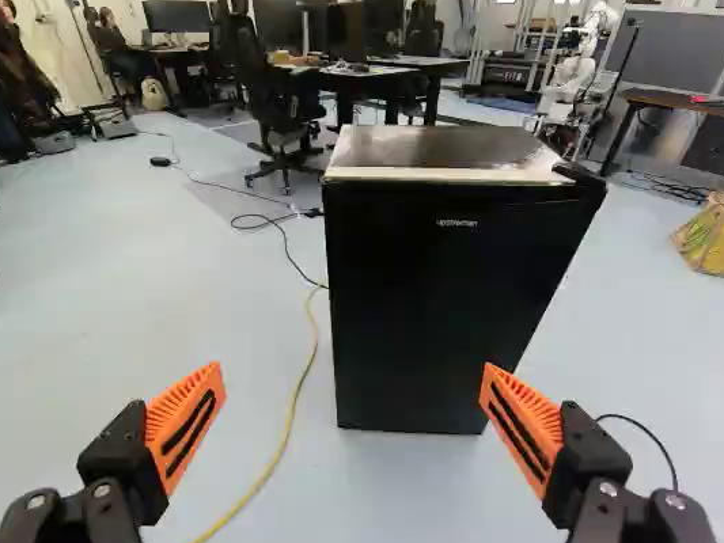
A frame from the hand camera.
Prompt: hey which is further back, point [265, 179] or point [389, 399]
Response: point [265, 179]

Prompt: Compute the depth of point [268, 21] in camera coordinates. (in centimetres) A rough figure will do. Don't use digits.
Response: two hundred twenty-eight centimetres

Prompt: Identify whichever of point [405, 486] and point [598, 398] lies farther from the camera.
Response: point [598, 398]

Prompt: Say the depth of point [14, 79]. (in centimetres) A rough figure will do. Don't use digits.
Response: three hundred six centimetres

